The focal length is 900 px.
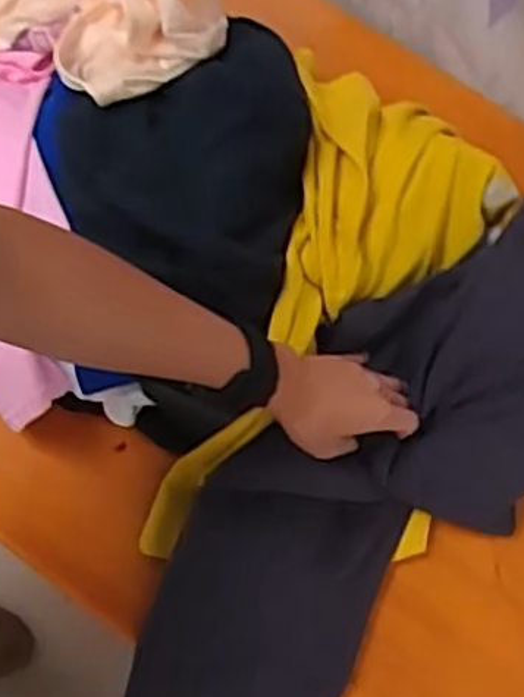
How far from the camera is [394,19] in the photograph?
33.90 inches

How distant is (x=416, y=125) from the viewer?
74.3 cm

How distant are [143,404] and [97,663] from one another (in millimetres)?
796

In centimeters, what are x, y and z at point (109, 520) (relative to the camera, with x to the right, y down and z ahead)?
(-12.2, 13.8, 70.8)

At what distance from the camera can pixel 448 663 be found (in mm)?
726

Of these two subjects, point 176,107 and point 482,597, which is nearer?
point 176,107

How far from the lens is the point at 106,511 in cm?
71.0

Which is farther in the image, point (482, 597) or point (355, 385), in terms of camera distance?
point (482, 597)

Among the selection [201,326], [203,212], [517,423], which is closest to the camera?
[201,326]

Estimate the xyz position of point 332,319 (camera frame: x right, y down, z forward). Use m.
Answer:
(0.054, -0.023, 0.712)

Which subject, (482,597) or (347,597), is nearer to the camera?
(347,597)

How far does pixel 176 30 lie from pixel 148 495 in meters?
0.36

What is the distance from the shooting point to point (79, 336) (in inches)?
19.30

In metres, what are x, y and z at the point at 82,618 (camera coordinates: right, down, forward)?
(-0.273, 0.411, 1.340)

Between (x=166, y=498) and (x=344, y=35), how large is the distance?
1.612 ft

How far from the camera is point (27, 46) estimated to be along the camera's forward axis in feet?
2.34

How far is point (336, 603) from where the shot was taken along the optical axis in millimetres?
675

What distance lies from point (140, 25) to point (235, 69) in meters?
0.08

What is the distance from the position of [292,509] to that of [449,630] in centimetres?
17.8

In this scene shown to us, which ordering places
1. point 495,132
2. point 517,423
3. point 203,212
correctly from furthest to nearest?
1. point 495,132
2. point 517,423
3. point 203,212

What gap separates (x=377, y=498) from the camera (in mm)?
704

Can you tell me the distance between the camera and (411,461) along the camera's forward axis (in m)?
0.71

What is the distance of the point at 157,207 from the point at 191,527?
0.24m
